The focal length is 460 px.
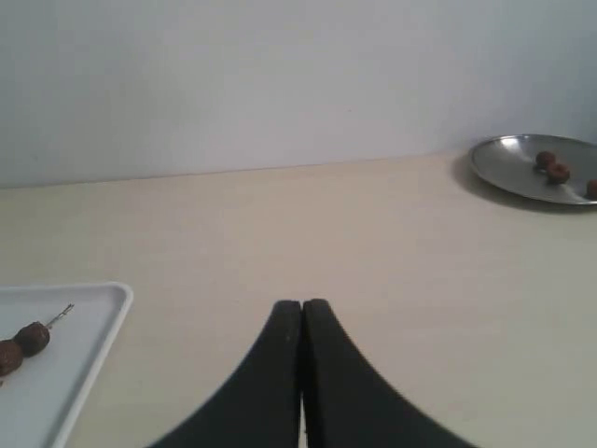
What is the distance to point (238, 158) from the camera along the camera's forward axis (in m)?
0.68

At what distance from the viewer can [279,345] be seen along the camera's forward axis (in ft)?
0.30

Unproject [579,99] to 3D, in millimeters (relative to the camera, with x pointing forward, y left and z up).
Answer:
(653, -398, 150)

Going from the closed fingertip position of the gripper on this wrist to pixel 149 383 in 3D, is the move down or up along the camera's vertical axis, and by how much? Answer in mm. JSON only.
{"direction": "down", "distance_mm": 102}

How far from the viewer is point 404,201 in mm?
579

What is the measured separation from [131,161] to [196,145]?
101mm

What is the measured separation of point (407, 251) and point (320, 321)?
1.309ft

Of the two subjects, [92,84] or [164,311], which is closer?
[164,311]

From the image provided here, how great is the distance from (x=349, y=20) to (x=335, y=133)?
0.501 feet

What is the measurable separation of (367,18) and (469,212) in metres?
0.27

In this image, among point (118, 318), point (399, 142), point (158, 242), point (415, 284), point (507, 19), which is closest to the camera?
point (118, 318)

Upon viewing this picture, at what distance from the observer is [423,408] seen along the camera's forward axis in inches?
12.76

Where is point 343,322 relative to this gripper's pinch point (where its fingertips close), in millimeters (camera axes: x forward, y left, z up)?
(280, -39, -68)

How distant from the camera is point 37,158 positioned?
67.2cm

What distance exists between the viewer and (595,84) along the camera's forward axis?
0.64 metres

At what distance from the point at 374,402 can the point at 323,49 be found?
0.58 metres

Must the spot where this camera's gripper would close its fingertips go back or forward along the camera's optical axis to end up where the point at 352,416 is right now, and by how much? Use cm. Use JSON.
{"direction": "back", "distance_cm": 5.2}

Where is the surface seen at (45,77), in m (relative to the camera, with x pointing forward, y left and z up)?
(0.613, 0.332, 0.170)

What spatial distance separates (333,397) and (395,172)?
1.966 ft

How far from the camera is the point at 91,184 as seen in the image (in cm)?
67.8

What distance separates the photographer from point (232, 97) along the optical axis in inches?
24.85

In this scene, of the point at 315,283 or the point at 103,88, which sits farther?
the point at 103,88

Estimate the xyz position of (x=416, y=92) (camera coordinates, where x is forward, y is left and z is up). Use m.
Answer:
(0.637, -0.165, 0.156)

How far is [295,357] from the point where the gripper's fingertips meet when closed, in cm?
3.2

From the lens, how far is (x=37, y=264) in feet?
1.66

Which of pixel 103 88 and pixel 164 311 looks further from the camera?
pixel 103 88

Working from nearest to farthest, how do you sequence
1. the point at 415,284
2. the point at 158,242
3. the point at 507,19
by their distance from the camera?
the point at 415,284, the point at 158,242, the point at 507,19
